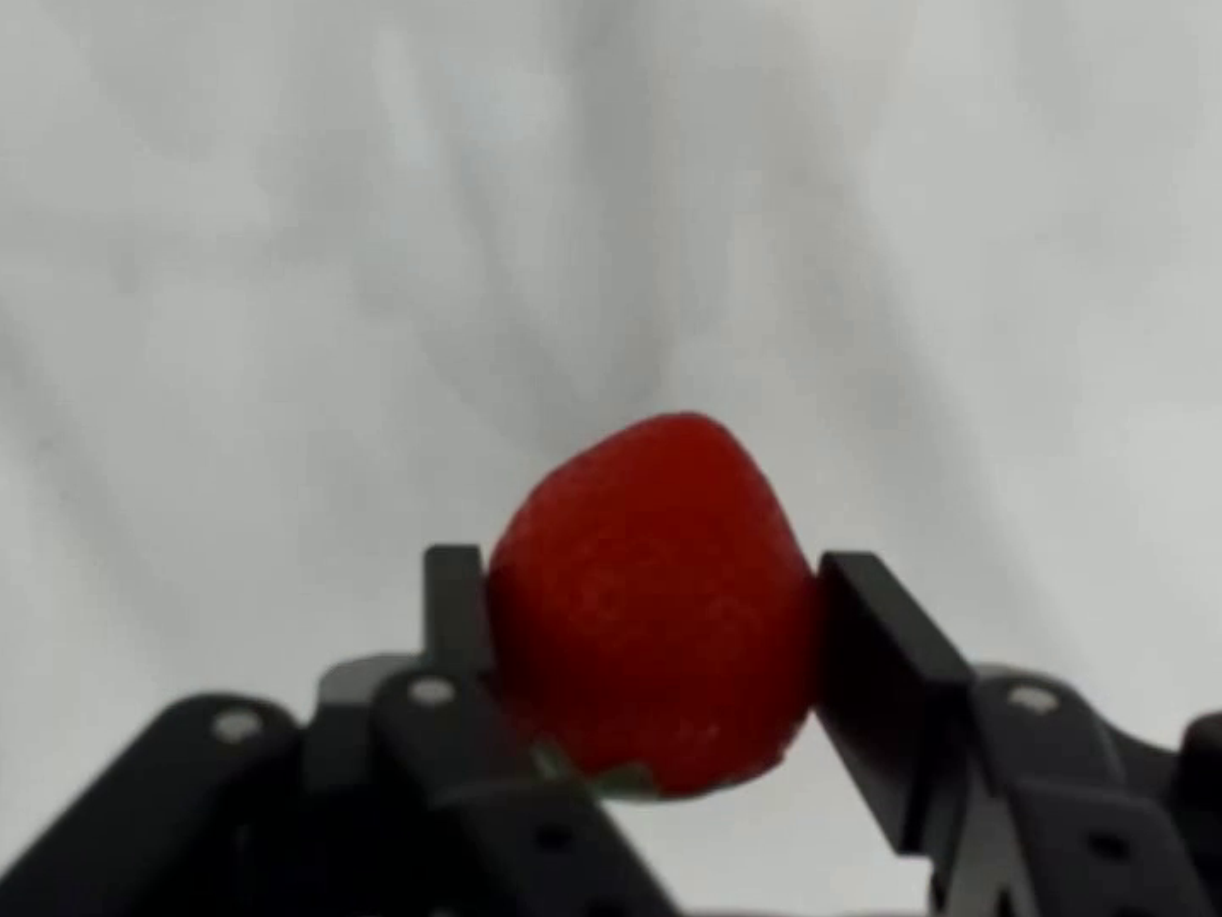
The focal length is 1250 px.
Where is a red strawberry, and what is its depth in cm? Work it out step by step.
Pixel: (657, 599)
Edge pixels: (542, 482), (726, 788)
Size in pixels = √((726 - 542)² + (788 - 482)²) = 357 px
Physical size ≈ 4.6 cm
Depth = focal length × physical size / size in pixels = 1250 × 4.6 / 357 = 16.1 cm
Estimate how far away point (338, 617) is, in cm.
23.3
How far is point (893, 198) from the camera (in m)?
0.199
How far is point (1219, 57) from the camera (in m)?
0.190
